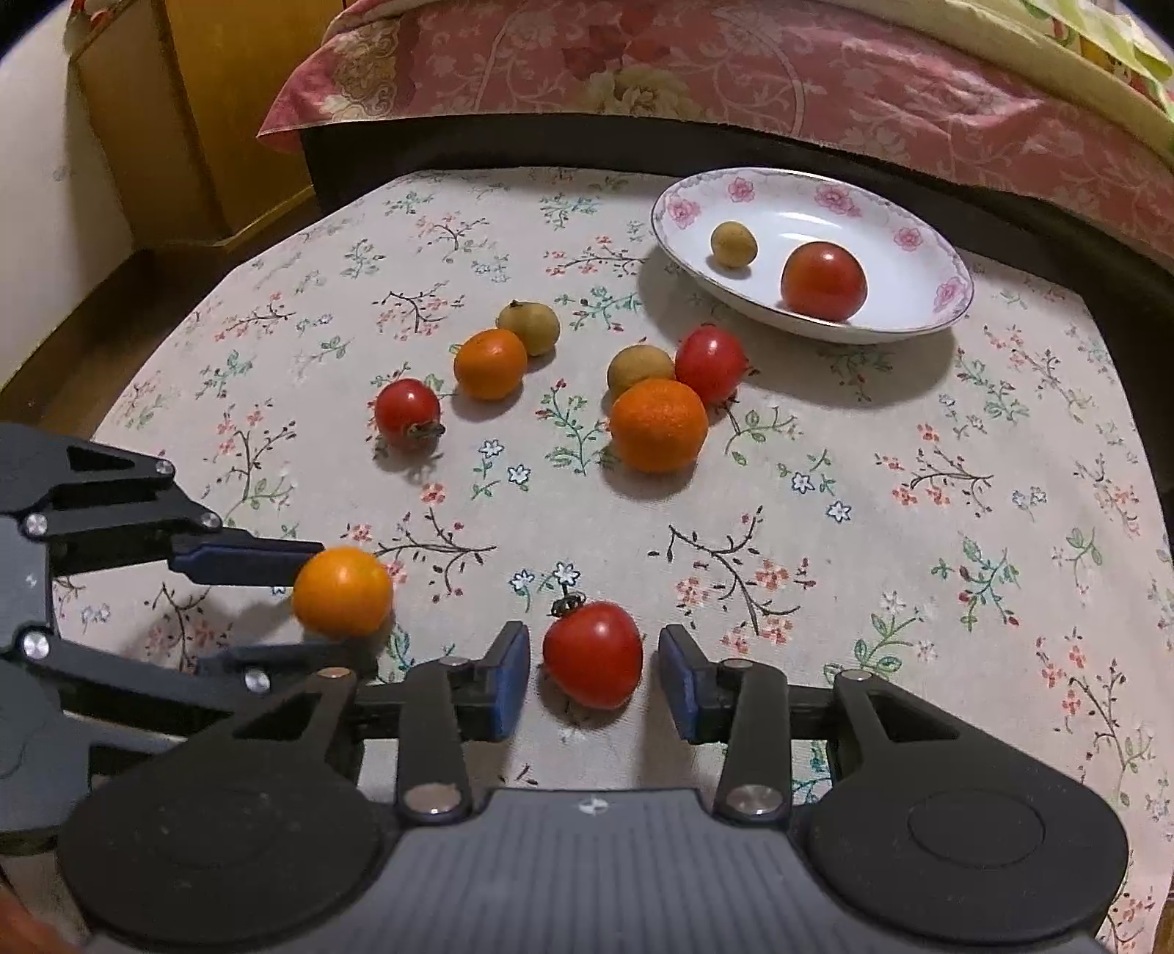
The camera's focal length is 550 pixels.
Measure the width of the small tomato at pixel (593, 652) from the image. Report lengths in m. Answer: 0.026 m
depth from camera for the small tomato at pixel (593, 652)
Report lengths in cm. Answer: 13.3 cm
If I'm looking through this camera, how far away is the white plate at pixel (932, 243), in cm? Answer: 24.6 cm
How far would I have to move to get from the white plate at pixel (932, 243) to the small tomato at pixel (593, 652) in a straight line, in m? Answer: 0.295 m
